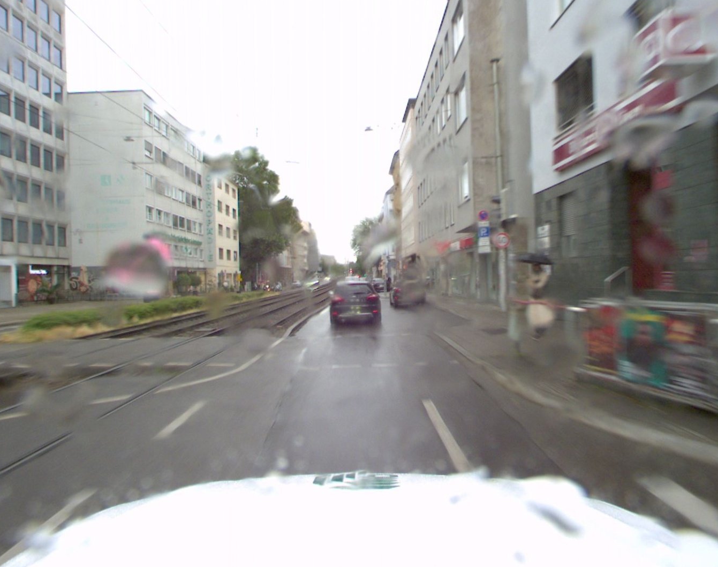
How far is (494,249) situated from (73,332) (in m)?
16.4

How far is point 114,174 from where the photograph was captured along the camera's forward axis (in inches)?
1903

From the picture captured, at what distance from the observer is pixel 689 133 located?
30.5 ft

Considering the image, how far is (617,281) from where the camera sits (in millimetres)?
12316

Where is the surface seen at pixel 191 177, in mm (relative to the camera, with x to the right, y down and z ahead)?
(-20690, -12875, 63257)

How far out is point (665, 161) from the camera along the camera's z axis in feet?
34.9

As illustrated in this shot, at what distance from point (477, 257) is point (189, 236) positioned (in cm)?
4513

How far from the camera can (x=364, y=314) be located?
1685cm

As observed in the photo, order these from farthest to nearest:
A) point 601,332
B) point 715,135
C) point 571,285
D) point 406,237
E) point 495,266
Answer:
point 406,237 > point 495,266 > point 571,285 > point 715,135 > point 601,332

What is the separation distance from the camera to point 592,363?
6364 mm

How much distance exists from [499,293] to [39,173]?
41.3 m

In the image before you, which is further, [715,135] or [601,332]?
[715,135]

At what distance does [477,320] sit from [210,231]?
189 ft

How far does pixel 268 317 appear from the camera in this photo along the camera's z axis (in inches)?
918

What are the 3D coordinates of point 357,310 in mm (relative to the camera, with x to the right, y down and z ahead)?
(-87, 877, 16880)

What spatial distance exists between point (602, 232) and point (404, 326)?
5.90 metres

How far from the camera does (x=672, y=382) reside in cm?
526

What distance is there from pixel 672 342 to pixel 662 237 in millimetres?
6347

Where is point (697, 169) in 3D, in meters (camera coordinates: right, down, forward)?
(5.84, -1.93, 9.07)

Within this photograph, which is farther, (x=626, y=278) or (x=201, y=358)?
(x=626, y=278)

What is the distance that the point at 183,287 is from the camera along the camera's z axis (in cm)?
6094

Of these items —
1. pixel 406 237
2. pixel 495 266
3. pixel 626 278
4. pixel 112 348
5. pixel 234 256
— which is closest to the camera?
pixel 112 348

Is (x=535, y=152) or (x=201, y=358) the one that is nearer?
(x=201, y=358)
